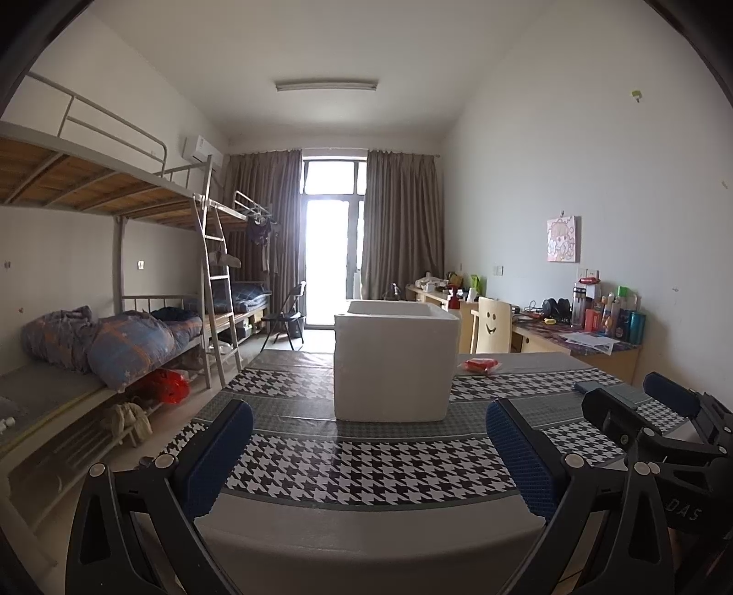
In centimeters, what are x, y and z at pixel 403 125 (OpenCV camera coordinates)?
(50.1, -279.9, 335.3)

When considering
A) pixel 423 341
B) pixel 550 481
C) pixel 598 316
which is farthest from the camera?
pixel 598 316

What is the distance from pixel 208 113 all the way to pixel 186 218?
6.128 ft

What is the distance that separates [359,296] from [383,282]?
0.43 m

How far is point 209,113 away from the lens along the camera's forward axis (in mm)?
2614

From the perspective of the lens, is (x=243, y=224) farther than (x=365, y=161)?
No

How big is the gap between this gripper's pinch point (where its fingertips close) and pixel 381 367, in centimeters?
25.5

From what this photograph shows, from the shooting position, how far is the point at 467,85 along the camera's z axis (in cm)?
223.1

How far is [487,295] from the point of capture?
2.65 m

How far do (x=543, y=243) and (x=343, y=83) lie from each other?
2645mm

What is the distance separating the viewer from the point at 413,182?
3815 mm

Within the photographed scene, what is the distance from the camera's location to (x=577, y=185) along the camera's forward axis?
4.100ft

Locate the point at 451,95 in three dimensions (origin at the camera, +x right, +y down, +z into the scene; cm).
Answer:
(98.8, -268.5, 248.7)

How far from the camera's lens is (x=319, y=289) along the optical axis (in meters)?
4.13

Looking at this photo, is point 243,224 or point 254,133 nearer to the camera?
point 243,224

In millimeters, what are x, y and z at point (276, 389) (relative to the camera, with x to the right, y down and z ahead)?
(-171, 131, 493)

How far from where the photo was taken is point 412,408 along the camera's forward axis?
0.40 meters

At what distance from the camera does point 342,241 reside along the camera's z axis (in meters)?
4.04

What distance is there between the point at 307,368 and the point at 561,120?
214.3cm

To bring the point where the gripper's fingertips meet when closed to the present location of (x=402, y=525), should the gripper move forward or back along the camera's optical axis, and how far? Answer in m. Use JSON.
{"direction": "forward", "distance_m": 0.077}

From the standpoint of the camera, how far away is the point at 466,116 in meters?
2.71

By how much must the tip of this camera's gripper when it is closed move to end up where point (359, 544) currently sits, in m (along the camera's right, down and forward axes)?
(-0.008, 0.159, 0.055)

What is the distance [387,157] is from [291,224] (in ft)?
5.73

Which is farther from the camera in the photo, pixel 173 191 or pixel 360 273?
pixel 360 273

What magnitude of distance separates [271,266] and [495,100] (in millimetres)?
3531

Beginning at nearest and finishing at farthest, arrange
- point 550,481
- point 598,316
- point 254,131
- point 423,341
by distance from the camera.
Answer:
point 550,481 < point 423,341 < point 598,316 < point 254,131

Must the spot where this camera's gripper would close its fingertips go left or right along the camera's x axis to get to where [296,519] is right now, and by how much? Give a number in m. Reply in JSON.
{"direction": "left", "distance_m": 0.067}
